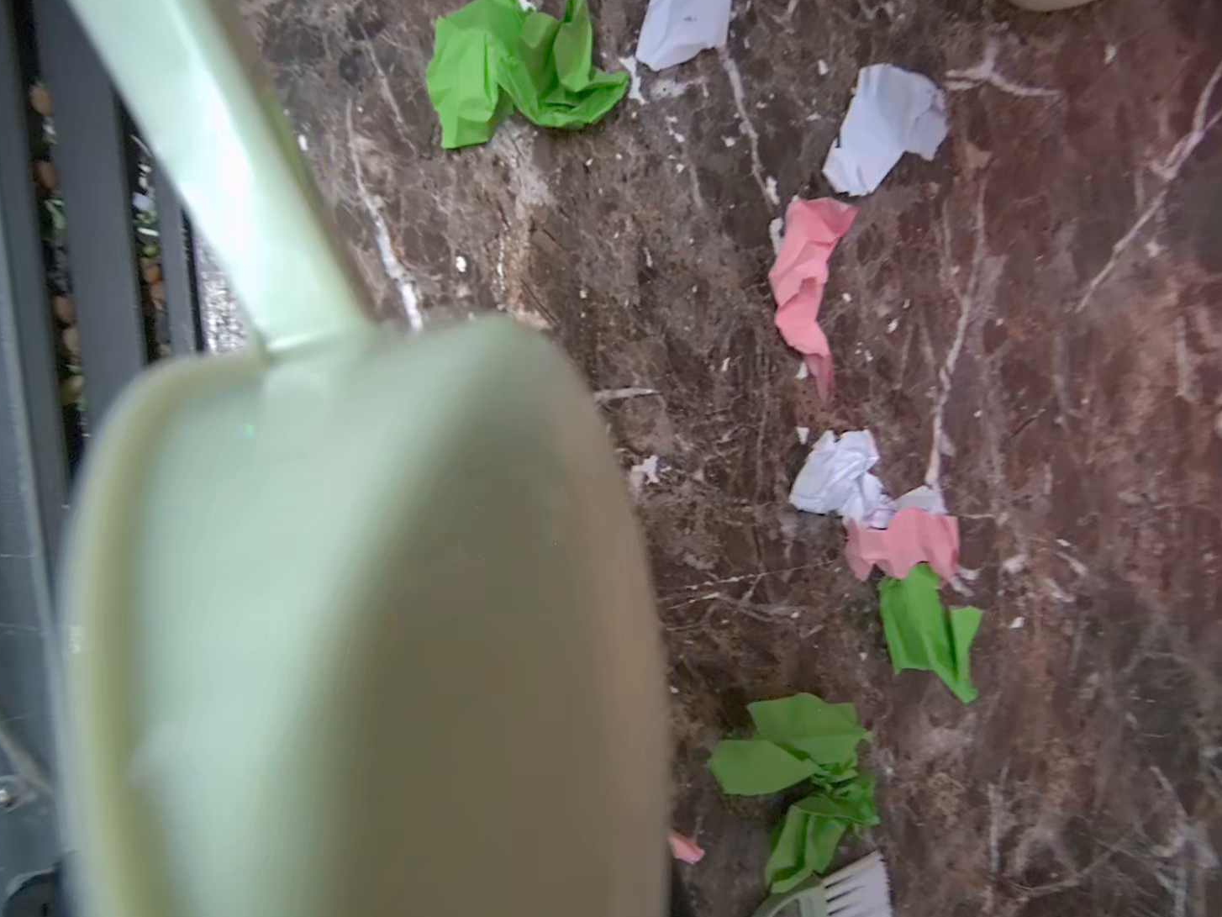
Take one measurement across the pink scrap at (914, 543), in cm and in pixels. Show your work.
Real size ~ 5.5 cm
Endpoints: (845, 544), (959, 543)
Size in the image = sqrt((959 - 845)**2 + (544 - 543)**2) = 114 px
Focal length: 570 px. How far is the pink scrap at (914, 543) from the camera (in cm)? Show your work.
Depth = focal length * real size / size in the image = 570 * 5.5 / 114 = 27.5 cm
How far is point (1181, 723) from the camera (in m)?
0.339
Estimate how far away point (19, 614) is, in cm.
20.5
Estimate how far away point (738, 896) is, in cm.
27.9
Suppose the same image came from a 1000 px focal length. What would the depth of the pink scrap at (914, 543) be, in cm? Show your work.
Depth = focal length * real size / size in the image = 1000 * 5.5 / 114 = 48.2 cm
